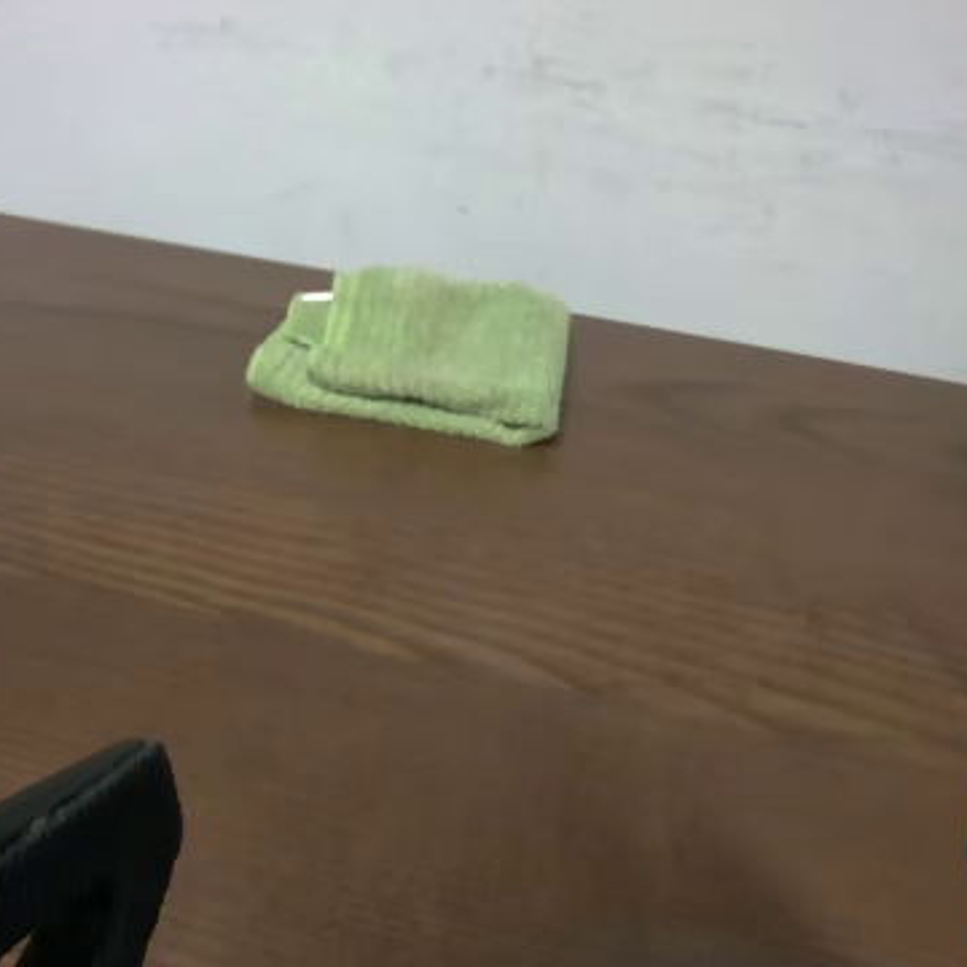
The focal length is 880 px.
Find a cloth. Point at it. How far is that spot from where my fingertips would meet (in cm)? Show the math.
Where the fingertips would meet: pixel (563, 793), depth: about 9.5 cm
Cloth: pixel (431, 350), depth: about 48.2 cm
Ahead = object depth - fingertip depth = 48.2 - 9.5 = 38.7 cm
Right of the fingertips: about -7.7 cm
Down from the fingertips: about -10.7 cm
Distance = sqrt(ahead^2 + right^2 + down^2) = sqrt(38.7^2 + (-7.7)^2 + (-10.7)^2) = 40.9 cm
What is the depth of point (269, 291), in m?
0.60
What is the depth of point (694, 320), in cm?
62.7
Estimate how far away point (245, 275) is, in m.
0.61
